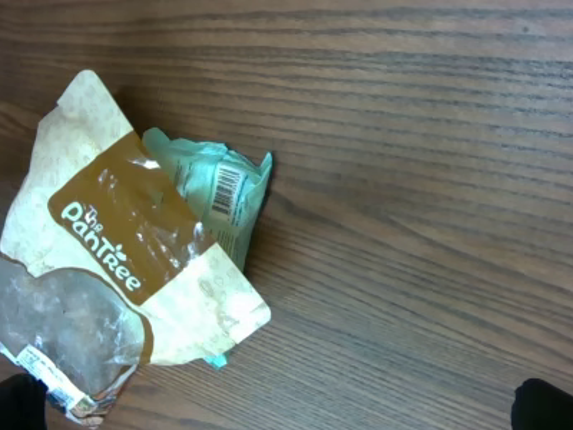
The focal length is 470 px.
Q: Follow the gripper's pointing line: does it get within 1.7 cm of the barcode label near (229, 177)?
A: No.
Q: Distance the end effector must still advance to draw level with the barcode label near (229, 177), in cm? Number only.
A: 16.8
